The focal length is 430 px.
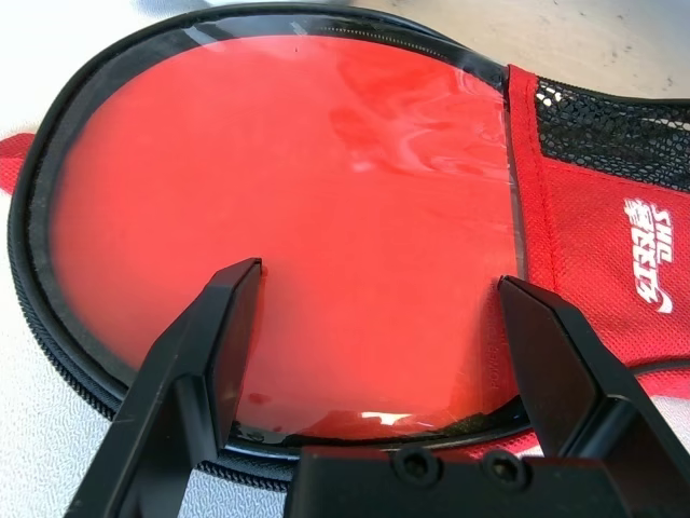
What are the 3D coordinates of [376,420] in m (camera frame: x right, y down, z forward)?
(0.008, 0.042, 0.113)

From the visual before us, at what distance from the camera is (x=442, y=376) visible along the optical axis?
0.120 meters

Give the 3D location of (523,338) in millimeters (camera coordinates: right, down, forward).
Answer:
(46, 20, 109)

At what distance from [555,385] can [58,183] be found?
0.144m

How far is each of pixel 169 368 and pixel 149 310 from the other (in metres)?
0.046

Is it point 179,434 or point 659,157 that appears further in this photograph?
point 659,157

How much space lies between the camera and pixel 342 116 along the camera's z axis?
15.9 centimetres

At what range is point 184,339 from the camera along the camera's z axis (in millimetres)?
82

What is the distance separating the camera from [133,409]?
68 mm

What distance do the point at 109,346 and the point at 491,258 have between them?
11.5 cm

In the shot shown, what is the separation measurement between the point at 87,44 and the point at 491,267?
0.602 feet

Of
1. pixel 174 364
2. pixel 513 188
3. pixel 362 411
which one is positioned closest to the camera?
pixel 174 364

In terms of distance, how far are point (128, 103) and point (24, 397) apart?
0.098 meters

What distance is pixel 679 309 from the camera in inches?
5.78

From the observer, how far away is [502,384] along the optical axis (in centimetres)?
12.1

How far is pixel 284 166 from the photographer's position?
14.6 centimetres

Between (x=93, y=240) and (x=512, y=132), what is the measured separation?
151mm

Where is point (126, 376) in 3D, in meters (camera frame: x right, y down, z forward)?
(-0.054, 0.028, 0.104)

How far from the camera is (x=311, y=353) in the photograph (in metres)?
0.118

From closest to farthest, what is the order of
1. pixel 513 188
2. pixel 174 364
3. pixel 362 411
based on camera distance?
pixel 174 364 < pixel 362 411 < pixel 513 188

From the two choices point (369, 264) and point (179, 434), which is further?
point (369, 264)

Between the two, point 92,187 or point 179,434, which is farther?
point 92,187

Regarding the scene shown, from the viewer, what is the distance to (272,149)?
5.84 inches
